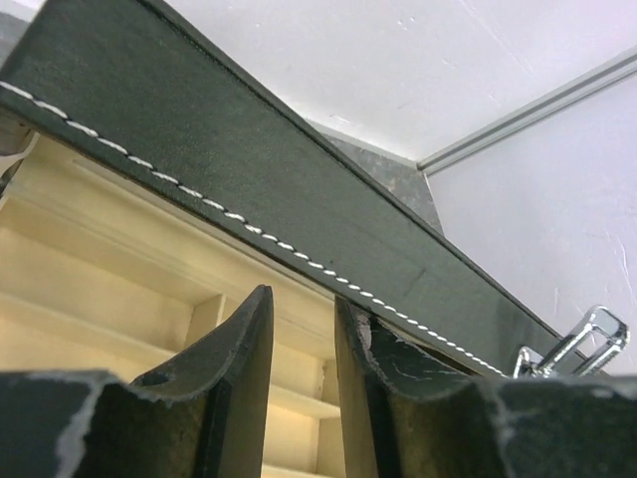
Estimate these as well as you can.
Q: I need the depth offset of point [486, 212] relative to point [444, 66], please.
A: 0.196 meters
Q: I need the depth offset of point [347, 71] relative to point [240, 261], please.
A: 0.200 meters
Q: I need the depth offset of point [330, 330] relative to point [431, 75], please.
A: -0.185 meters
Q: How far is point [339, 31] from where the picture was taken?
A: 0.485 meters
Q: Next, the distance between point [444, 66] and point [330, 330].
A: 0.398 meters
